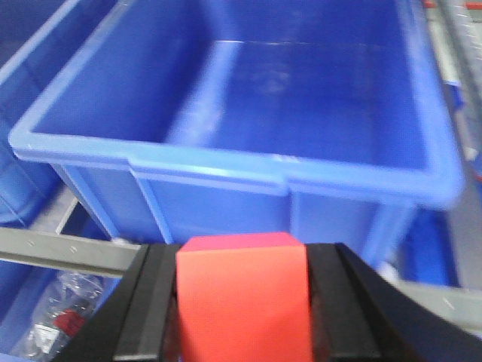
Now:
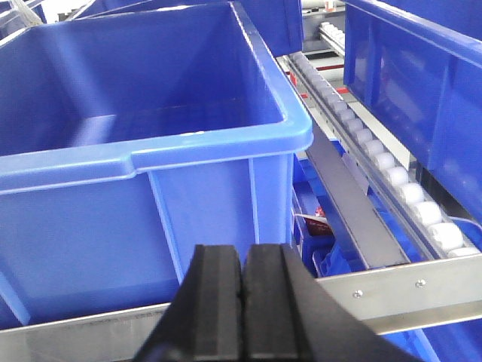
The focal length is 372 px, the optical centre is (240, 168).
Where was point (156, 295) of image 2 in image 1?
hidden
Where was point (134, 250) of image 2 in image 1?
hidden
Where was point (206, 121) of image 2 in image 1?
[333, 71]
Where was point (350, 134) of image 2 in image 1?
out of view
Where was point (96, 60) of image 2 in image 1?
out of view
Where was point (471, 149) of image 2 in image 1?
out of view
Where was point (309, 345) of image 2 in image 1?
on the gripper
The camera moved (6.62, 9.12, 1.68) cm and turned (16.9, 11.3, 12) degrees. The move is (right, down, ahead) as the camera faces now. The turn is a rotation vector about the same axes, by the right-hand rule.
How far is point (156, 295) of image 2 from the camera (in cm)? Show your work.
In image 1: hidden, so can't triangulate
Estimated depth ≈ 32.1 cm
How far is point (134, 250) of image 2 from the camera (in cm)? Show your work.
In image 1: hidden, so can't triangulate
Estimated depth ≈ 29.4 cm
